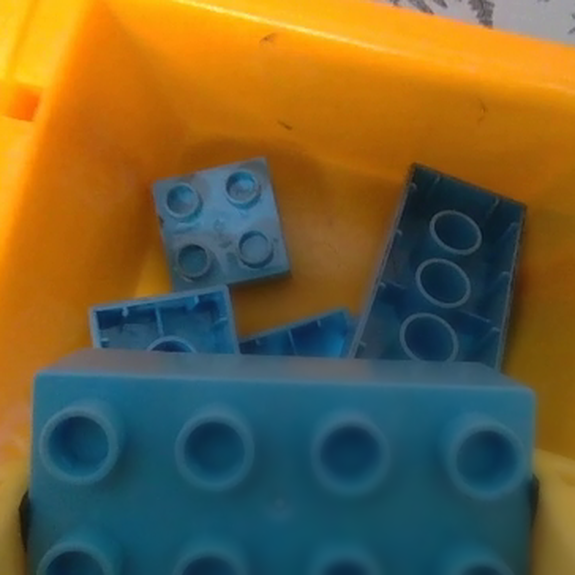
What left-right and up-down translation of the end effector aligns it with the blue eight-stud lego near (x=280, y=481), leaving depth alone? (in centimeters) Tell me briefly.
Shift 0.1 centimetres to the right and 1.5 centimetres up.
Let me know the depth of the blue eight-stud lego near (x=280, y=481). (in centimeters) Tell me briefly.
About 7.5 centimetres from the camera.
